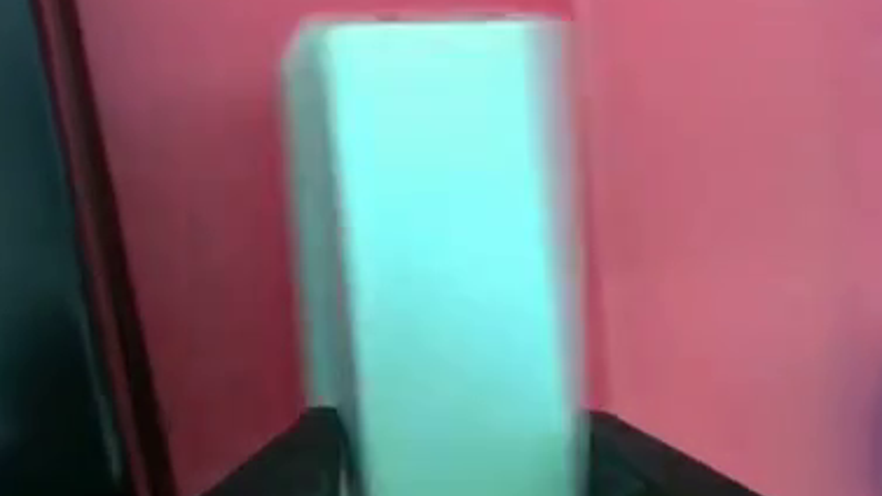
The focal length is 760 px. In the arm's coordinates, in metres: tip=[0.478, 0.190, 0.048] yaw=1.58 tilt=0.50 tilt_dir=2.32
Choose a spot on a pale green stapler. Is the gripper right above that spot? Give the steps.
Pale green stapler: at (431, 317)
Spot straight below the gripper: (450, 432)
Offset right in the image ≈ -0.009 m
Offset up in the image ≈ 0.017 m
Image right, in the arm's axes = (cos(yaw), sin(yaw)) = (cos(1.58), sin(1.58)) = (-0.009, 1.000)
Image up, in the arm's axes = (-sin(yaw), cos(yaw)) = (-1.000, -0.009)
Move = offset right × image right + offset up × image up = -0.009 × (-0.009, 1.000) + 0.017 × (-1.000, -0.009) = (-0.017, -0.009) m
Goal = tip + move = (0.478, 0.190) + (-0.017, -0.009) = (0.461, 0.181) m
Distance to move = √((-0.017)² + (-0.009)²) = 0.019 m
Lined up (within 0.02 m)? 0.019 < 0.02, so yes
